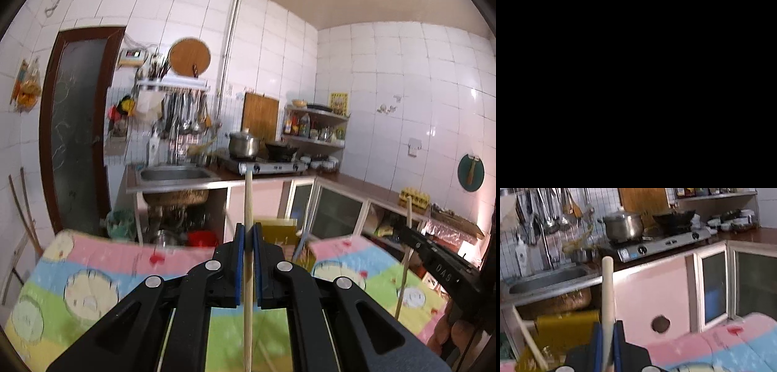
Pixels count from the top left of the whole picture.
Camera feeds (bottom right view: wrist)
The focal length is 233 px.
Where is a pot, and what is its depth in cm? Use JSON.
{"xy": [622, 226], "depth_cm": 138.2}
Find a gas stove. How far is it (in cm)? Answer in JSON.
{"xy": [666, 242], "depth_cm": 137.2}
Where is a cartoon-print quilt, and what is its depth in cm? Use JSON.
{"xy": [775, 358], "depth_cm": 32.1}
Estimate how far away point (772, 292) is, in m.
1.196
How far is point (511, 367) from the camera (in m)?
0.487
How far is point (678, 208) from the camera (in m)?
1.852
